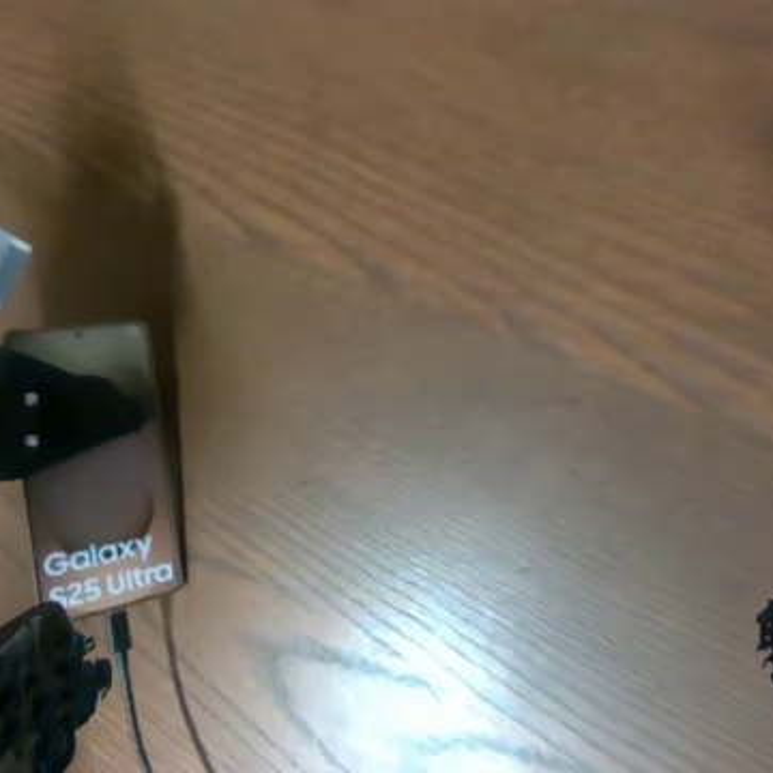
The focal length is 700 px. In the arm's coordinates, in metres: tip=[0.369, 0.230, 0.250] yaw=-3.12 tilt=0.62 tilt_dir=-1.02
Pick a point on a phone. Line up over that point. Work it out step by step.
Phone: at (101, 497)
Spot straight below the gripper: (588, 507)
Error right in the picture: about -0.261 m
Error up in the picture: about 0.000 m
Picture right, in the arm's axes = (cos(yaw), sin(yaw)) = (cos(-3.12), sin(-3.12)) = (-1.000, -0.022)
Picture up, in the arm's axes = (-sin(yaw), cos(yaw)) = (0.022, -1.000)
Move = error right * picture right + error up * picture up = -0.261 * (-1.000, -0.022) + 0.000 * (0.022, -1.000) = (0.261, 0.006) m
New position = tip + move = (0.369, 0.230) + (0.261, 0.006) = (0.630, 0.236) m
Distance to move = sqrt(0.261^2 + 0.006^2) = 0.261 m
Already lined up (within 0.02 m)? 0.261 >= 0.02, so no
